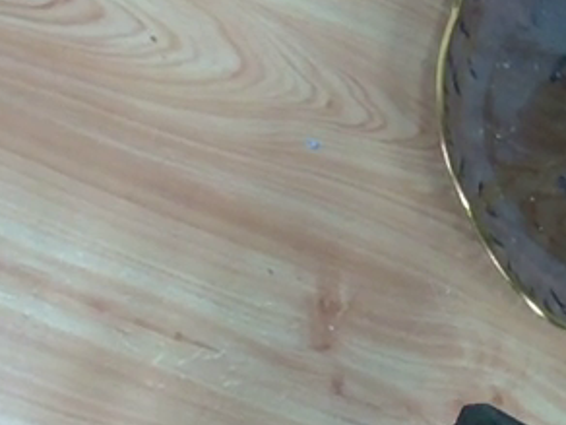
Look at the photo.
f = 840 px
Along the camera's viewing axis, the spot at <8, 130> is 36.7 centimeters out.
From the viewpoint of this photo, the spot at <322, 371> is 38.1 centimeters away.
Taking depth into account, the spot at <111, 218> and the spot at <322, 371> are 11.8 centimeters apart.
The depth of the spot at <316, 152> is 39.7 centimeters.
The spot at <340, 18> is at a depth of 41.1 centimeters.
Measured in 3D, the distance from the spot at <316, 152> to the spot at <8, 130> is 14.0 centimeters.
